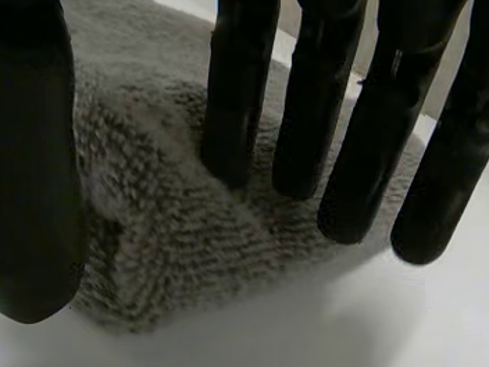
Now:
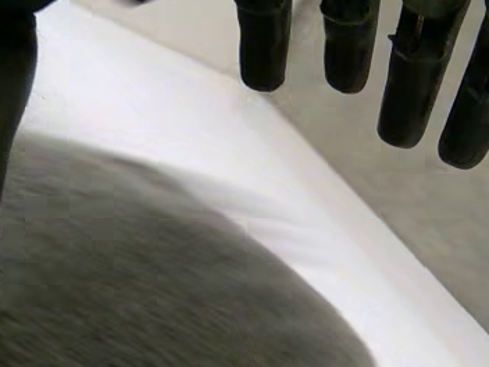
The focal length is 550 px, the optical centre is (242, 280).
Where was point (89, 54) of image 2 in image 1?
out of view
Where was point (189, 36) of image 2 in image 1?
out of view
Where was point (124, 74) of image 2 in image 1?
out of view
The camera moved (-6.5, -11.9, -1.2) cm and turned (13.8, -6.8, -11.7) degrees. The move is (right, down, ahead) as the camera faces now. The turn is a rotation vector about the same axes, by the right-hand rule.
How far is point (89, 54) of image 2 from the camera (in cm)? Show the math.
Match in image 1: out of view, so can't triangulate
Estimated depth ≈ 54.7 cm
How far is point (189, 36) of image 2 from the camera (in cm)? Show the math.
Match in image 1: out of view, so can't triangulate
Estimated depth ≈ 80.8 cm
